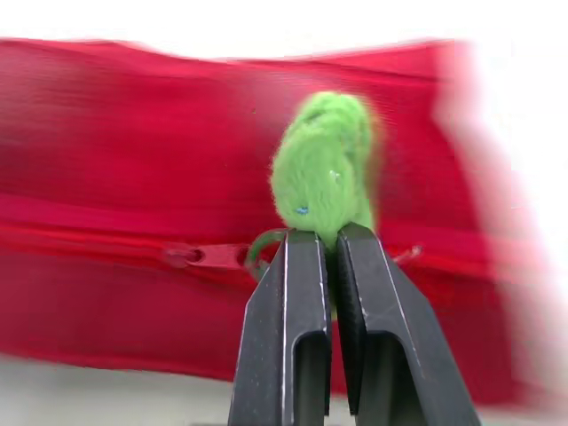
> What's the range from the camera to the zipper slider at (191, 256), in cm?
11.6 centimeters.
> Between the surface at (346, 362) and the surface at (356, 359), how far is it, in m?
Close to 0.007 meters.
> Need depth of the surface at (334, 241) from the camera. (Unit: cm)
Looks like 8.2 centimeters.
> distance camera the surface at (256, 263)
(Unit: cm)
Depth: 10.1 centimeters.
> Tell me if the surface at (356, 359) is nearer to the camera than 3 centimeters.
No.
